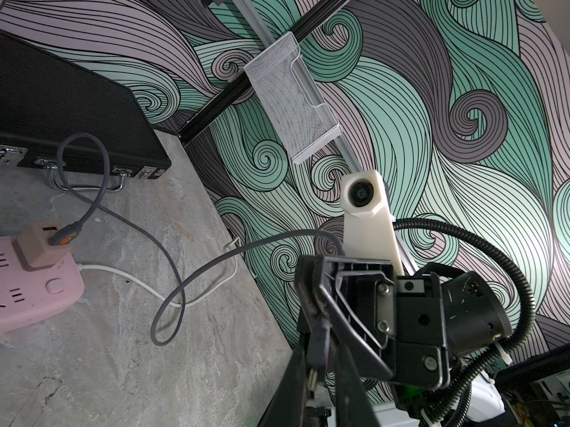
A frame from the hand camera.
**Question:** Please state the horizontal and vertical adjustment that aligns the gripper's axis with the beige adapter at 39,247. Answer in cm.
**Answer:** Left 31.9 centimeters, down 6.2 centimeters

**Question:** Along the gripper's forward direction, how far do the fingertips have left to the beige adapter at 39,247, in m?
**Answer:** Approximately 0.166 meters

